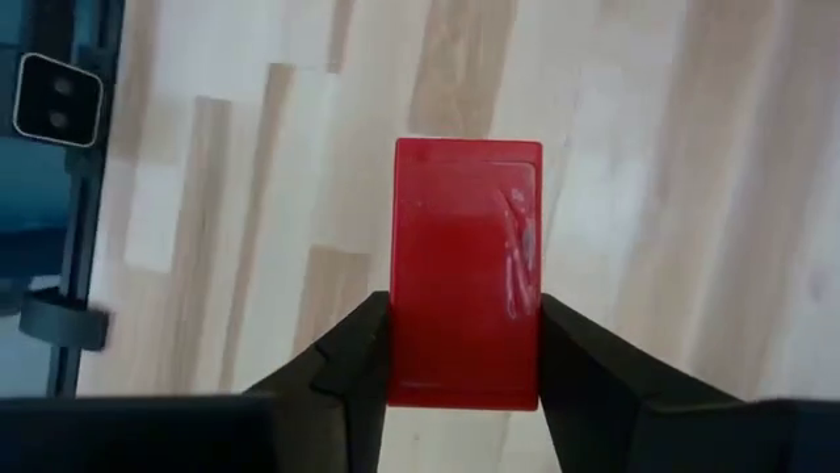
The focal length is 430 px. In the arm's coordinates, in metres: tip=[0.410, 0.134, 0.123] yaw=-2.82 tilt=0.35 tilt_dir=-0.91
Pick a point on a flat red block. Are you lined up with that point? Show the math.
Flat red block: pixel (469, 250)
Spot straight below the gripper: (461, 310)
Offset right in the picture ≈ 0.001 m
Offset up in the picture ≈ 0.016 m
Picture right, in the arm's axes = (cos(yaw), sin(yaw)) = (cos(-2.82), sin(-2.82)) = (-0.949, -0.316)
Picture up, in the arm's axes = (-sin(yaw), cos(yaw)) = (0.316, -0.949)
Move = offset right × picture right + offset up × picture up = 0.001 × (-0.949, -0.316) + 0.016 × (0.316, -0.949) = (0.004, -0.015) m
New position = tip + move = (0.410, 0.134) + (0.004, -0.015) = (0.414, 0.119) m
Distance to move = √(0.004² + (-0.015)²) = 0.016 m
Lined up (within 0.02 m)? 0.016 < 0.02, so yes
